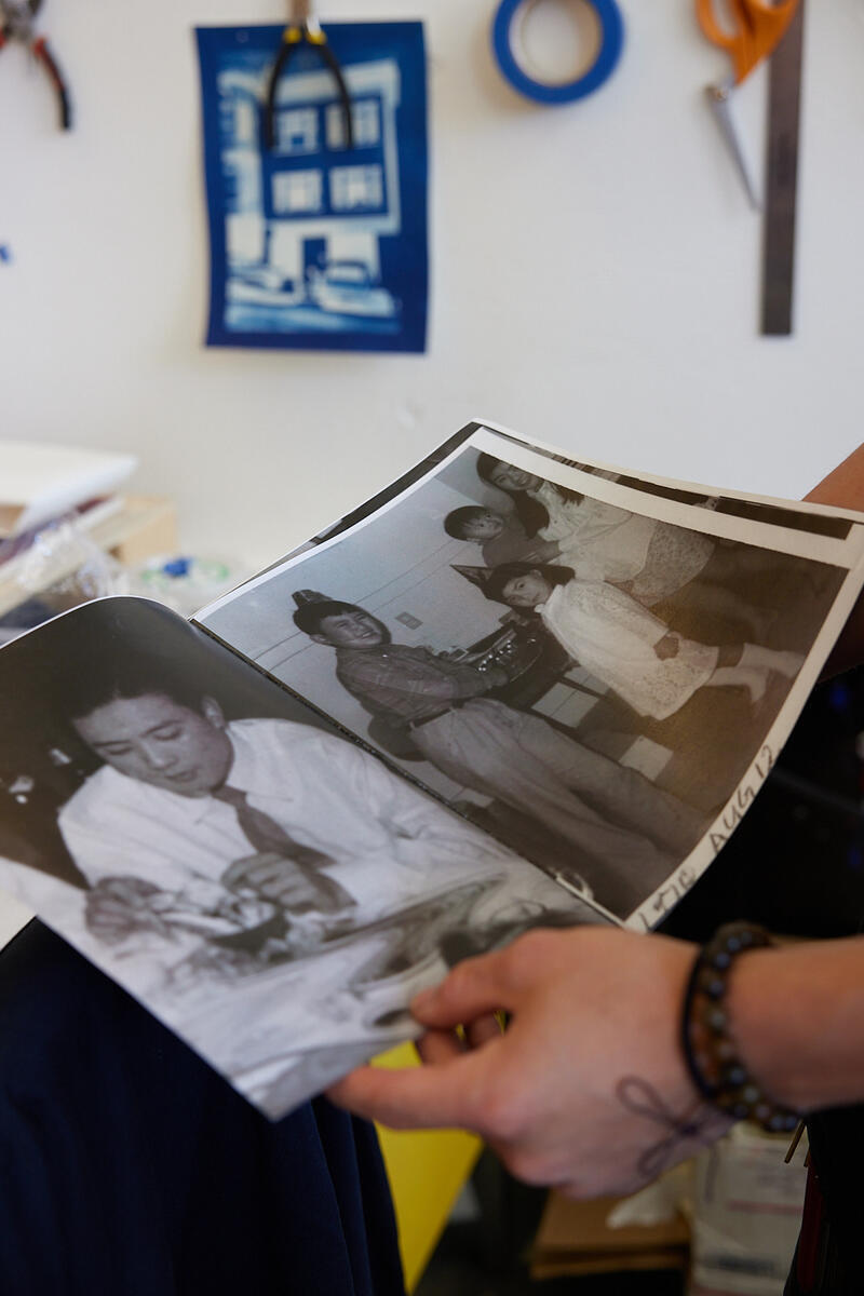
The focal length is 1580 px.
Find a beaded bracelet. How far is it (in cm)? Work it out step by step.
Position in the image: (718, 1037)
Edges: (715, 933), (739, 1120)
Size in the image = √((739 - 715)² + (1120 - 933)²) = 189 px
Real size ≈ 6.7 cm
Distance = focal length × real size / size in the image = 1580 × 6.7 / 189 = 56.0 cm
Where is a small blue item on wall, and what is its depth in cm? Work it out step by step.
Position in the image: (316, 190)
Edges: (322, 349), (326, 25)
Size in the image = √((326 - 322)² + (349 - 25)²) = 324 px
Real size ≈ 26.9 cm
Distance = focal length × real size / size in the image = 1580 × 26.9 / 324 = 131.2 cm
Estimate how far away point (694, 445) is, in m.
1.322
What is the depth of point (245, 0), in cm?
126.1
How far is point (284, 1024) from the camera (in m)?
0.578
